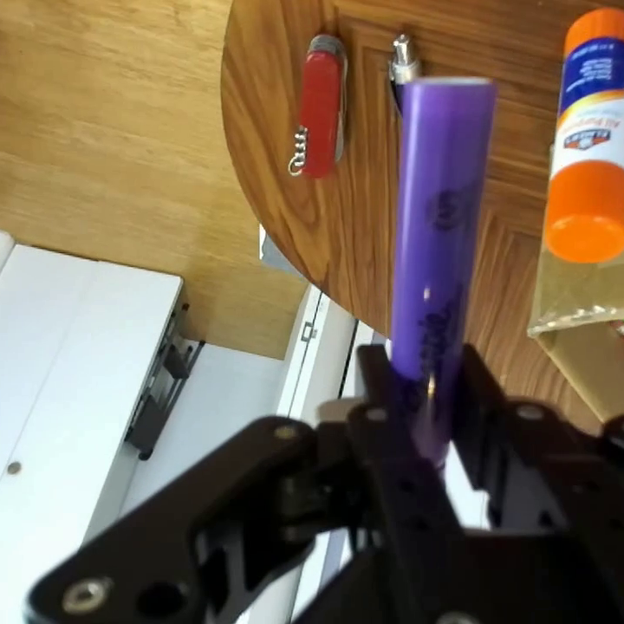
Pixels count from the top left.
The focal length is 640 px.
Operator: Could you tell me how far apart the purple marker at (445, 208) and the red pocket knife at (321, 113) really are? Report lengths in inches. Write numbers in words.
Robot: eight inches
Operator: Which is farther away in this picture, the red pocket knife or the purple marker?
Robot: the red pocket knife
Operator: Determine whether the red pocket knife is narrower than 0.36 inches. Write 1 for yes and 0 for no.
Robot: 0
